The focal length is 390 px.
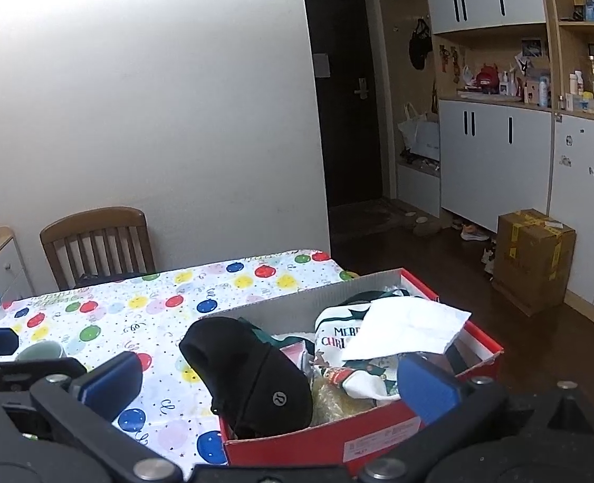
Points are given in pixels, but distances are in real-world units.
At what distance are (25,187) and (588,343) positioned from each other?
100.05 inches

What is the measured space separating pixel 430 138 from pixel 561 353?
1968 millimetres

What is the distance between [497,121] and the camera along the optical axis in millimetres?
2036

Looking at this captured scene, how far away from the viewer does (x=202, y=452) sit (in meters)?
0.389

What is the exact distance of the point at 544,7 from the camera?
1421mm

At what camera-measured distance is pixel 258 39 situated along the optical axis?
4.431ft

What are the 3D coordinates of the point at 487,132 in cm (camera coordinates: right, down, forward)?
(116.6, -67.1, 213.8)

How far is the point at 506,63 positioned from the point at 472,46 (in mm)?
330

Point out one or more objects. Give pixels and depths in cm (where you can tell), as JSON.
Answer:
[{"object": "cardboard box", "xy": [533, 252], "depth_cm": 165.3}, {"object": "white sheet", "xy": [406, 329], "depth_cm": 37.8}, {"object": "red shoe box", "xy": [385, 438], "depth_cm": 32.3}, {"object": "black cap", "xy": [254, 373], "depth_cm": 34.5}, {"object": "pale green cup", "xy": [40, 353]}, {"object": "wooden chair", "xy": [95, 242], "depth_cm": 139.3}]

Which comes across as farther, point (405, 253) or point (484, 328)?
point (405, 253)

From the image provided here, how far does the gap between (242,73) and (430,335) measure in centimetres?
129.8

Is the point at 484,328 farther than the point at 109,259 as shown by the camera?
Yes

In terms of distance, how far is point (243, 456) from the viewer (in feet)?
0.934

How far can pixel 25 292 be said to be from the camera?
1.278m

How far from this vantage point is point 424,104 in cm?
300.0

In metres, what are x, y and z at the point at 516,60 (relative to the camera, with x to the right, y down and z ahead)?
(1.443, -1.195, 2.085)

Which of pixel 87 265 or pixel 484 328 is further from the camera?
pixel 484 328

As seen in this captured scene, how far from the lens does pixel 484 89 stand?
93.64 inches
